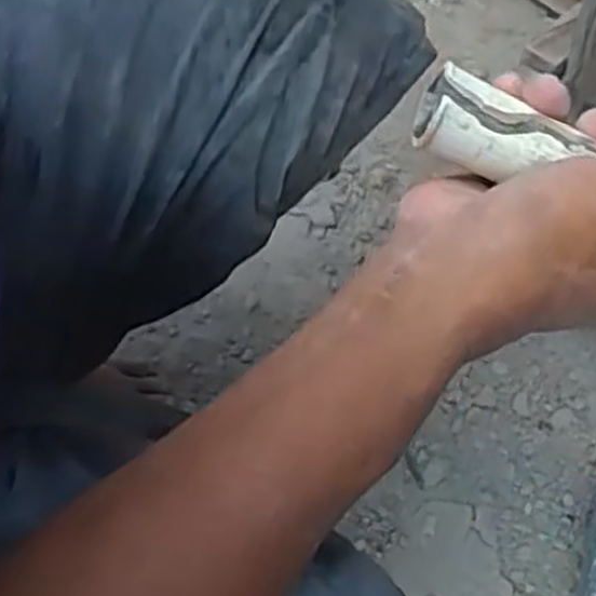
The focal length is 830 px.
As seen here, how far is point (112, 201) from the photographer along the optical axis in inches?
19.70

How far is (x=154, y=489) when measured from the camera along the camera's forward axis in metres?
0.280

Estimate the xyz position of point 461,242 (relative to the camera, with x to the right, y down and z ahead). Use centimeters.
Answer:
(5.3, -1.7, 27.2)

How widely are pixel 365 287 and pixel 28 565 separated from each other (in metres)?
0.147

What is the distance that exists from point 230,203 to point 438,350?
0.271 meters

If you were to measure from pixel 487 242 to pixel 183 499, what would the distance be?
0.424 feet

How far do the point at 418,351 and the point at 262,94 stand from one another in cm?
26.1

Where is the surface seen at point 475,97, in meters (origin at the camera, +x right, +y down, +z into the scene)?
(0.062, -0.067, 0.296)

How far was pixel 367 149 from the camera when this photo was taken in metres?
1.000

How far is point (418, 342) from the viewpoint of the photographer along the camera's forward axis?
10.54 inches

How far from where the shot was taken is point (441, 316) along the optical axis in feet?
0.876

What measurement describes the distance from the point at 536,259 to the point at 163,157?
28.6cm

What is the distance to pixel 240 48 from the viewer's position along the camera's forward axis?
48.6 cm

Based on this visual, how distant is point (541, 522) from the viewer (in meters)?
0.748

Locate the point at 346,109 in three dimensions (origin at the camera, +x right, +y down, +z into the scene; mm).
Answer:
(31, -106, 517)

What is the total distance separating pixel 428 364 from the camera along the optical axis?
0.268 metres

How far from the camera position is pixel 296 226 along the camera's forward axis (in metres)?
0.954
